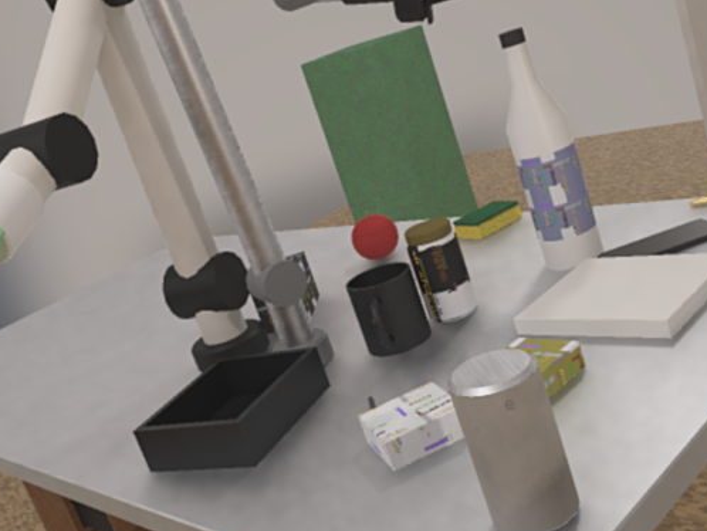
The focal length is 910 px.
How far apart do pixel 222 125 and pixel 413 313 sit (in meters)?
0.308

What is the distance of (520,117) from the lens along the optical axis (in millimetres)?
1105

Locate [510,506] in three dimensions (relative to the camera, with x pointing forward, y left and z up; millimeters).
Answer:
(645, -110, -169)

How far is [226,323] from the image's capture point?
121.3 cm

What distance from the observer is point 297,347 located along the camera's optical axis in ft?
3.608

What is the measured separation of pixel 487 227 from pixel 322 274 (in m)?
0.288

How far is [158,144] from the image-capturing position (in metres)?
1.151

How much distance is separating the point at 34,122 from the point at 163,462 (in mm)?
390

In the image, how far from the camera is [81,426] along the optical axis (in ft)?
3.923

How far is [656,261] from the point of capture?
101.5cm

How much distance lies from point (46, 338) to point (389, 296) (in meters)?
0.926

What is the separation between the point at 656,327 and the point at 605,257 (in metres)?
0.250

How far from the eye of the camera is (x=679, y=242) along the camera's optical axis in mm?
1085

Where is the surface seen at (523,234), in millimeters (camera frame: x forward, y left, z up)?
(1349, -251, 45)

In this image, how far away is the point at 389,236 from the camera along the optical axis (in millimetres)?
1451

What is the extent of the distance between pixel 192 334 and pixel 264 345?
240 millimetres

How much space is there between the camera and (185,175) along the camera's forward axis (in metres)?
1.178

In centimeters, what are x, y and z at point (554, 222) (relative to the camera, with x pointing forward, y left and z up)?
(113.0, -24.9, 5.4)
